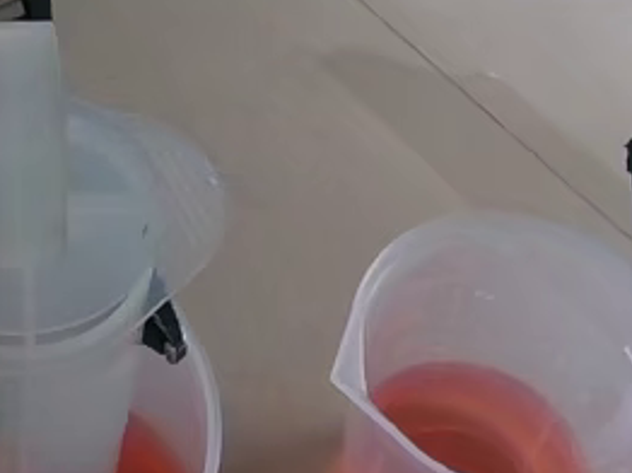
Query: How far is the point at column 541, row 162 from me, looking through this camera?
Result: 384 millimeters.
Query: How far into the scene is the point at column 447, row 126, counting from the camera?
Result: 392 millimeters.
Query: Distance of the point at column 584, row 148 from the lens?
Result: 391 millimeters.
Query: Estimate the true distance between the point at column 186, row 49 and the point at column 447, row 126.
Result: 116 millimeters.
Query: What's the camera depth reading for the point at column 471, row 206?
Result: 366 millimeters.
